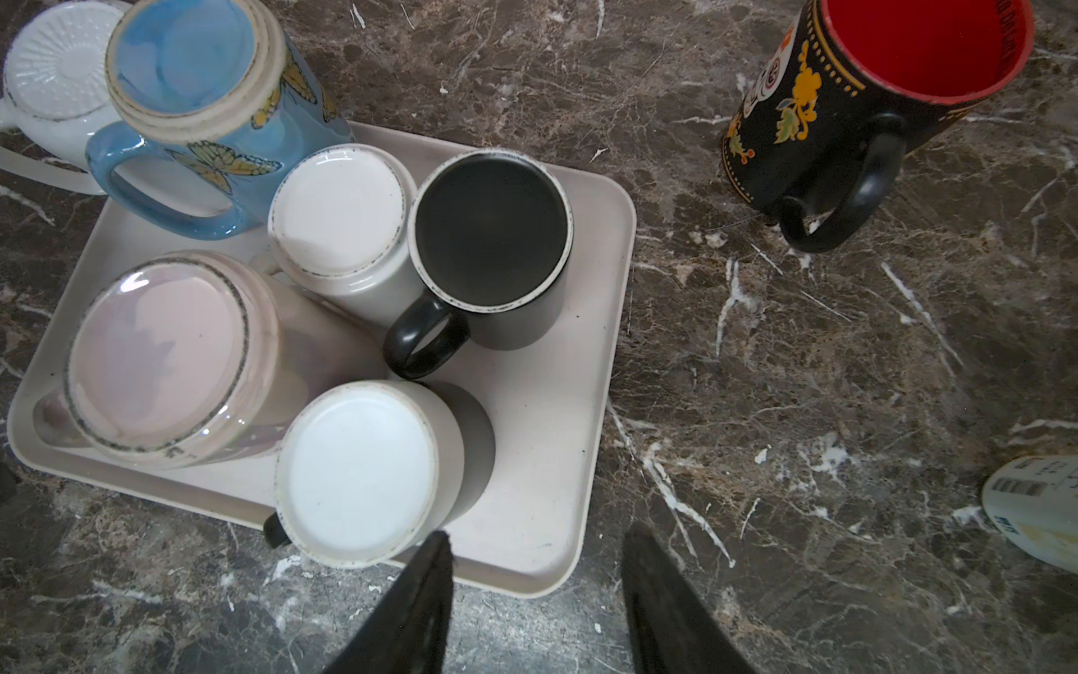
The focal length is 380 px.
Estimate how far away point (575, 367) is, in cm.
26.1
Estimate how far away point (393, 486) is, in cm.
15.1
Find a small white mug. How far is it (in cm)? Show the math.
Position in the image: (342, 200)
Endpoints: (319, 294), (395, 158)
Size in the image = sqrt((395 - 319)^2 + (294 - 158)^2) = 156 px
Physical size ≈ 8.0 cm
Distance = focal length * physical size / size in the image = 380 * 8.0 / 156 = 19.5 cm
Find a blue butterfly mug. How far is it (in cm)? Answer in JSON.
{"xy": [222, 104], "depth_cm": 17.0}
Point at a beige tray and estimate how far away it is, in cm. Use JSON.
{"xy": [540, 387], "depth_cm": 25.9}
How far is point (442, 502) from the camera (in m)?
0.157
